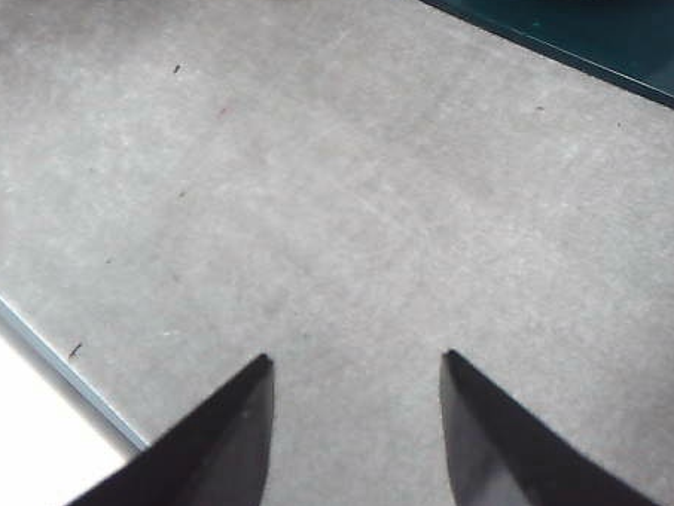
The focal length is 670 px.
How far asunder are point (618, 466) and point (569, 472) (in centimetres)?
19.2

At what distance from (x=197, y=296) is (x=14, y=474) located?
0.12 meters

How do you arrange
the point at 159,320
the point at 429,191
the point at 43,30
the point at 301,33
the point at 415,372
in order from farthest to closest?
the point at 43,30 > the point at 301,33 > the point at 159,320 > the point at 429,191 > the point at 415,372

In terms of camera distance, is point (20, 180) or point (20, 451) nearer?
point (20, 451)

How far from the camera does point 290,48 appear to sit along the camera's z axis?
350mm

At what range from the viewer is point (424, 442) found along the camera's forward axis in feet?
0.90

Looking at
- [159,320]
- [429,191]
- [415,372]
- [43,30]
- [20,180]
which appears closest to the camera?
[415,372]

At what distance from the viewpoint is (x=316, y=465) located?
0.932ft

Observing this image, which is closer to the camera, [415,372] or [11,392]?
[415,372]

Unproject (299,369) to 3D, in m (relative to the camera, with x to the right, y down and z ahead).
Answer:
(-0.016, 0.051, 0.298)

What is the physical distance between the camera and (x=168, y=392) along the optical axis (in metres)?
0.31

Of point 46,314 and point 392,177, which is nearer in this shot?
point 392,177

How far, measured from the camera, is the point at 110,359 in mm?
327

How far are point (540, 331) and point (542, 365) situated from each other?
0.54 inches

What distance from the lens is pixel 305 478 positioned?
28.4cm

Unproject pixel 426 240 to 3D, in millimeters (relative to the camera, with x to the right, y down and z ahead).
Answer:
(40, -6, 297)

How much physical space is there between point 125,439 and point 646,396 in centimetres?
22.6

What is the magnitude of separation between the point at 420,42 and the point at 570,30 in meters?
0.07

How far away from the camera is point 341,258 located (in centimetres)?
30.7

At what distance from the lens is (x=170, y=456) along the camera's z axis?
0.288 ft

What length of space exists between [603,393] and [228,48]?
9.97 inches

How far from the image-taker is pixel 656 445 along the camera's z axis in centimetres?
24.9

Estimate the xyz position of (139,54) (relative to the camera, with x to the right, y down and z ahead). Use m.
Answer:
(-0.113, -0.113, 0.380)
